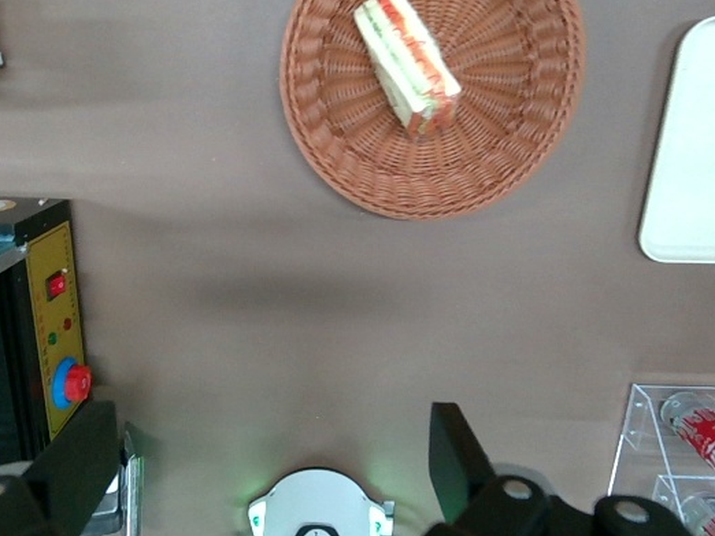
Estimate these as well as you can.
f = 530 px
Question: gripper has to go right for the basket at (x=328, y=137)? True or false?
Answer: true

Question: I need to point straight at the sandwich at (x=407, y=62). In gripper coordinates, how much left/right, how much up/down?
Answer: 0.093 m to the right / 0.156 m up

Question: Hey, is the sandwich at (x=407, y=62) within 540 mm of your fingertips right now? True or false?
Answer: true

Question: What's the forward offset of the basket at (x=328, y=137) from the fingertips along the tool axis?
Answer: about 0.427 m

